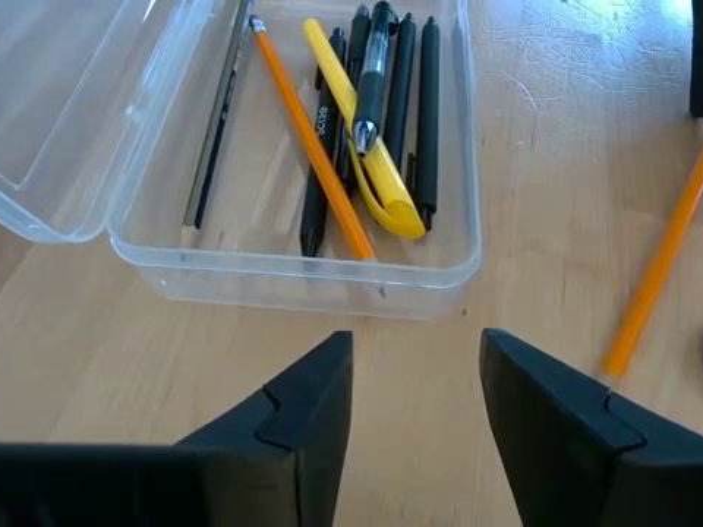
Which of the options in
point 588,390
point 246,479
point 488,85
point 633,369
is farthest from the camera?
point 488,85

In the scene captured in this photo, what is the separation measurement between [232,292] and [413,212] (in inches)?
2.92

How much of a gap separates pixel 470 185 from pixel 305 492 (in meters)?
0.156

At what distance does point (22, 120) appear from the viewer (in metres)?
0.221

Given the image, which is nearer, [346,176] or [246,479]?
[246,479]

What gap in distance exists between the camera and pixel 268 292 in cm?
17.5

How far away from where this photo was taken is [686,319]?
17.5 cm

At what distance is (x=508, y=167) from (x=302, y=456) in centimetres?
18.5

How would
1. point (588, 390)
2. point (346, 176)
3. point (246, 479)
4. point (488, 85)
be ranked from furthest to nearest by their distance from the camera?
point (488, 85) → point (346, 176) → point (588, 390) → point (246, 479)

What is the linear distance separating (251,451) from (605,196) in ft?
0.661

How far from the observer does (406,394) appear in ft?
0.532

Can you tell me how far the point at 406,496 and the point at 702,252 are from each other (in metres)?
0.157

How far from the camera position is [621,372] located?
16.4 cm

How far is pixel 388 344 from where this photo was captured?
17.2cm

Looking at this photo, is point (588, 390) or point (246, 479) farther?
point (588, 390)

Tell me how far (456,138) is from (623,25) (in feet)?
0.494

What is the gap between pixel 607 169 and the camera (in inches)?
8.51

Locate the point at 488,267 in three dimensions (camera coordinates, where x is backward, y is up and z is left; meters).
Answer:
(-0.188, -0.001, -0.054)

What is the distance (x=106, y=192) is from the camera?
20.0 cm

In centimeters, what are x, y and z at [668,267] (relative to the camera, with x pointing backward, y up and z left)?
(-18.4, -0.1, -12.6)

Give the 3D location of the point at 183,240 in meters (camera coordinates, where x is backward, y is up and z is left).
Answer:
(-0.191, 0.009, 0.067)

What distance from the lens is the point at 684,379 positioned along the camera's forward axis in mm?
163

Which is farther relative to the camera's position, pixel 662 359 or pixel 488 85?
pixel 488 85
